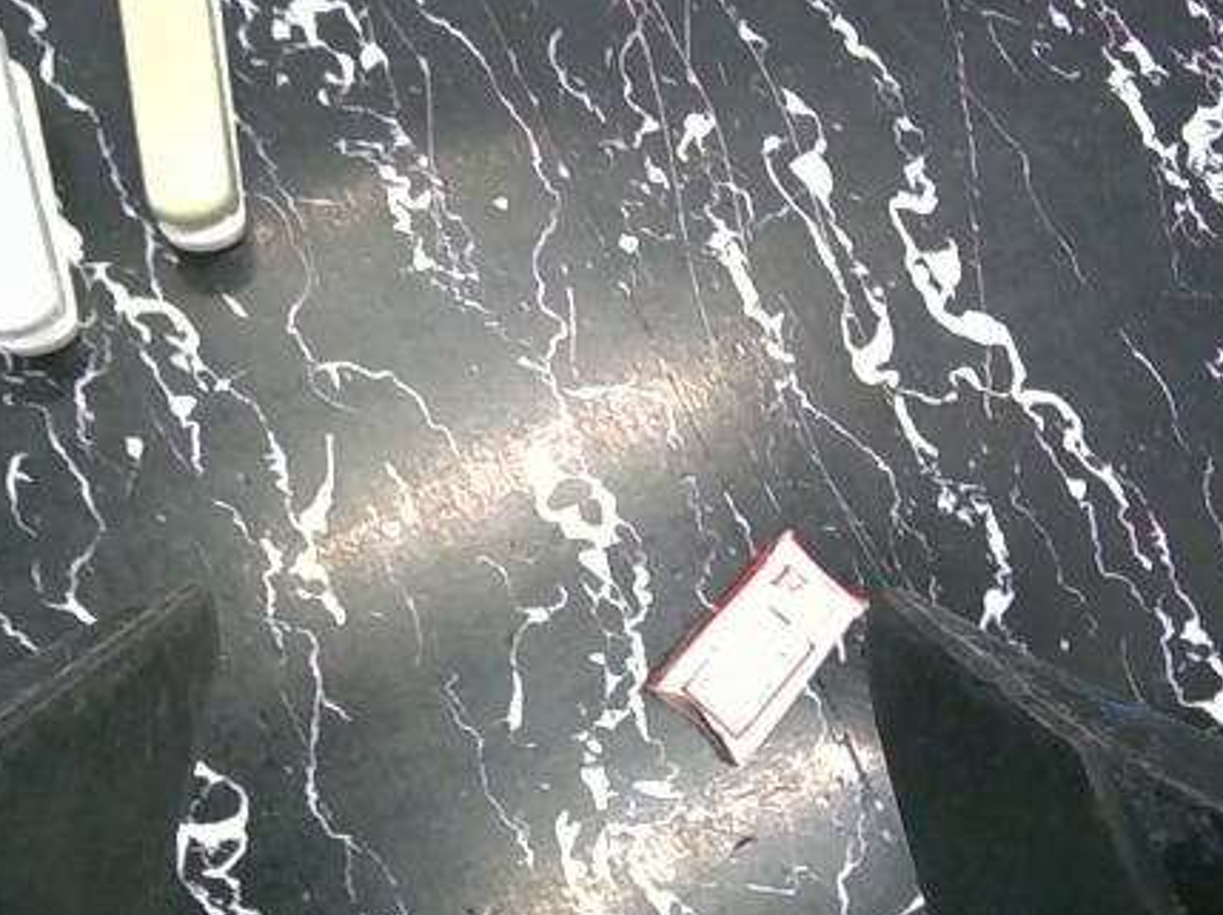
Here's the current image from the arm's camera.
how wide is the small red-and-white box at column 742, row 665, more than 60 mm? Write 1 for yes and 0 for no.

0

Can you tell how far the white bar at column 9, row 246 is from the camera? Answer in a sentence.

The distance from the camera to the white bar at column 9, row 246 is 342 mm.

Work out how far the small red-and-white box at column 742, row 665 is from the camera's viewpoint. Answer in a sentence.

The scene depth at the small red-and-white box at column 742, row 665 is 378 mm.

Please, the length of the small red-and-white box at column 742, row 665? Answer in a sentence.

In the real world, the longest dimension of the small red-and-white box at column 742, row 665 is about 69 mm.

